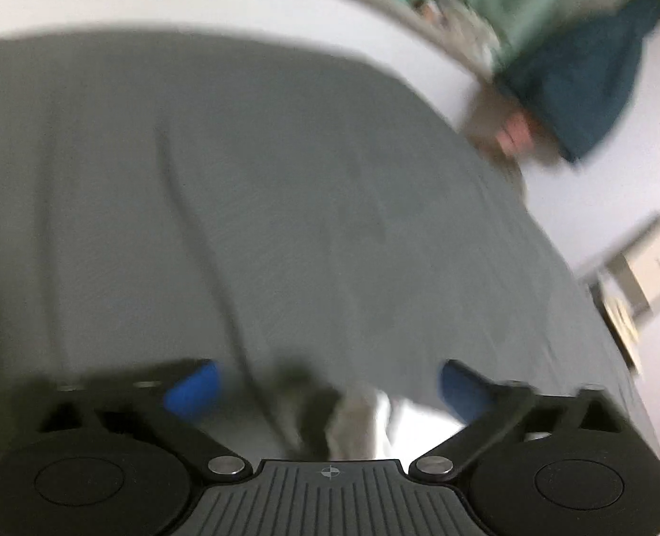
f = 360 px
How far apart are point column 23, row 317 and point column 473, row 404 in real space, point to point in cm? Digits only. -> 17.7
How far apart are point column 269, row 410 and point column 80, row 412 in real space, point to point in cm? Digits only. -> 9.6
How far apart are point column 131, row 67 and point column 128, row 273 in real space, point to point in cm? Digits only. -> 19.6
Can you tell if point column 551, row 144 is closer to the camera than point column 80, row 412? -> No.
what depth is point column 269, row 410 at
Give it in cm. Digits only. -> 15.3
Let me know the depth of point column 128, row 273. Give it in cm. Digits only. -> 14.8
Am I right that point column 131, row 67 is closer to the camera than point column 23, row 317, or not? -> No.
What's the camera depth reading for point column 473, row 404 in cm? Digits only. -> 10.9
